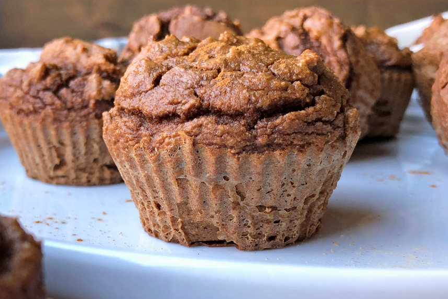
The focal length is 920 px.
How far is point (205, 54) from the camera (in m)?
0.26
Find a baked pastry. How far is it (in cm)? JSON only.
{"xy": [230, 141], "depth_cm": 25.0}
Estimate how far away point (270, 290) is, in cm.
21.1
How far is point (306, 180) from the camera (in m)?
0.26
